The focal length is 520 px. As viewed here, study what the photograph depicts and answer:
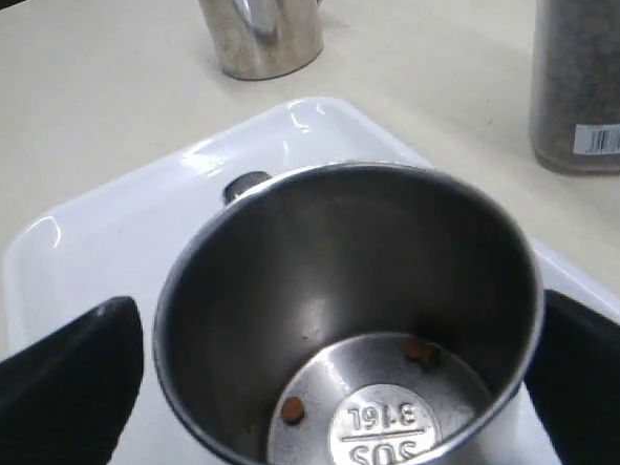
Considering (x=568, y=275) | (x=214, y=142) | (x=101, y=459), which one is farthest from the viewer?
(x=214, y=142)

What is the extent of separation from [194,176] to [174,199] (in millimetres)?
20

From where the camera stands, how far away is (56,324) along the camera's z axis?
227mm

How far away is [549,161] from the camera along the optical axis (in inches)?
9.76

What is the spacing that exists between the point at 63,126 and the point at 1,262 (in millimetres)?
131

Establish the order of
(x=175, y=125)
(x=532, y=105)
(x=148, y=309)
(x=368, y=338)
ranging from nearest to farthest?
(x=368, y=338) < (x=148, y=309) < (x=532, y=105) < (x=175, y=125)

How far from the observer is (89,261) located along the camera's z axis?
25.3 centimetres

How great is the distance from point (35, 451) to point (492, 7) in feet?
1.303

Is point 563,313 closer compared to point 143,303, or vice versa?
point 563,313

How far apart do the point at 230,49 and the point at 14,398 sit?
314 millimetres

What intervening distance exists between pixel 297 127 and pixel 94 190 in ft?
0.390

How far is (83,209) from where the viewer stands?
0.280 meters

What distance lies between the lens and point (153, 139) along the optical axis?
1.077 feet

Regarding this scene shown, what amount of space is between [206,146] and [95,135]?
88 mm

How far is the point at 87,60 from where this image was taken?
44.0cm

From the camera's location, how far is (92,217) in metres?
0.275

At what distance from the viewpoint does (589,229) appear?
0.704 ft

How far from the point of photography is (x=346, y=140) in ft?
0.936

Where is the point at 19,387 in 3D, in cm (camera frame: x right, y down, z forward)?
(-4.1, 2.2, 7.6)

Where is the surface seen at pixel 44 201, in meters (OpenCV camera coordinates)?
(-0.152, -0.018, 0.299)

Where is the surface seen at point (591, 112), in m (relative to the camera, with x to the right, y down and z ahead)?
(0.116, -0.049, 0.212)

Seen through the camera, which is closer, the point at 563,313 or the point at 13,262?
the point at 563,313

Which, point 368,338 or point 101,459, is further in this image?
point 368,338
